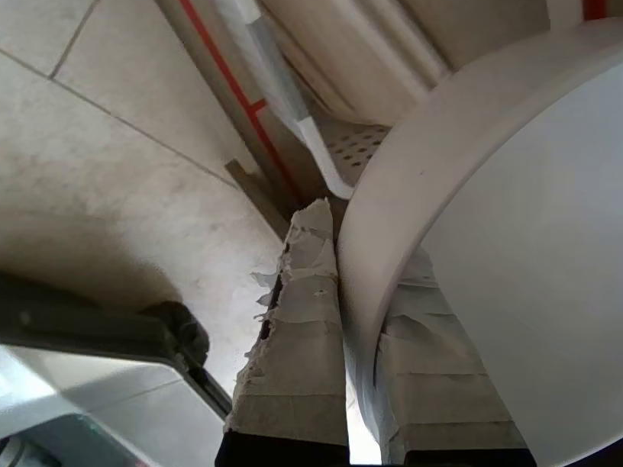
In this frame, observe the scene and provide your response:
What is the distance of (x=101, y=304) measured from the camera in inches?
27.38

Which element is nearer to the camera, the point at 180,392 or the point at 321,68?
the point at 321,68

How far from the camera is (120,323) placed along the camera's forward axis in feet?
1.628

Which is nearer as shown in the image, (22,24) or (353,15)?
(353,15)

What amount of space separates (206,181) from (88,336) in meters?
0.284

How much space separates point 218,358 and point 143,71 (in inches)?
18.26

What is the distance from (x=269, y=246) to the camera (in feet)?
2.518

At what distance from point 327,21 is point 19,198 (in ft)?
1.512

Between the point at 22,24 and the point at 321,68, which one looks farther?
the point at 22,24

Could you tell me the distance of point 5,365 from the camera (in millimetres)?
424

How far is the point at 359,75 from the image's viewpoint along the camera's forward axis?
0.359 meters

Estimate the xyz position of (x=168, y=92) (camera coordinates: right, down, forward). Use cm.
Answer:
(-17.7, -17.3, 61.3)

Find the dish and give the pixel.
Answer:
(581, 238)

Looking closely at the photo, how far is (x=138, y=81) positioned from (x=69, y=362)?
0.336 metres

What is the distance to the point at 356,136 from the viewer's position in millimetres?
449

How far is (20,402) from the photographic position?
0.439 meters

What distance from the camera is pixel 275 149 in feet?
1.864

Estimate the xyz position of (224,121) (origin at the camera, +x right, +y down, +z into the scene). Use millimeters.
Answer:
(-97, -122, 546)
